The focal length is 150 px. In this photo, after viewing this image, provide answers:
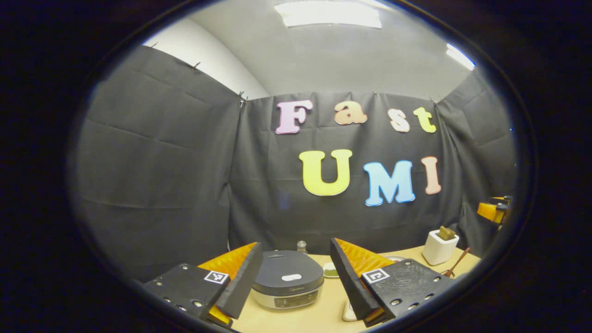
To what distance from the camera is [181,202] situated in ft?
2.117

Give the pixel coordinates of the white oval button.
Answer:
[292,277]

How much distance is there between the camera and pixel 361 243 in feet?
2.523

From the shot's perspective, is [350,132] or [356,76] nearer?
[350,132]

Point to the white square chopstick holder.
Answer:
[440, 248]

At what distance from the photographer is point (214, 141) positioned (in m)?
0.948

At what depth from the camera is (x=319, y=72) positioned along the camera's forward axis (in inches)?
83.80

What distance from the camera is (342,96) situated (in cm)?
107.5

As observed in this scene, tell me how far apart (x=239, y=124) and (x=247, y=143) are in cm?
27.1

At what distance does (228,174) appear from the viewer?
1055mm

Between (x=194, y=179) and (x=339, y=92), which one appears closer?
(x=194, y=179)

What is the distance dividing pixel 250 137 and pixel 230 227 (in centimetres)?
81.0

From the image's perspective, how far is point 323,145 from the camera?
97.5cm

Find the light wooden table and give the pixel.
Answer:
(318, 314)

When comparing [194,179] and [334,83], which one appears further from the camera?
[334,83]

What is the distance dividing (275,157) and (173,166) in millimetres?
684

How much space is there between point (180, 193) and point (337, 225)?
97.4cm

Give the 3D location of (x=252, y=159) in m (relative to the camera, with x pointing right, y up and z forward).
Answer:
(-0.320, 0.073, 1.053)

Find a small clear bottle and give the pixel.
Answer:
[301,245]

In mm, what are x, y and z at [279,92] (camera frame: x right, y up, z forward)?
(-364, 1933, 2907)

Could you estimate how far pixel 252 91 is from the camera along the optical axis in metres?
2.313
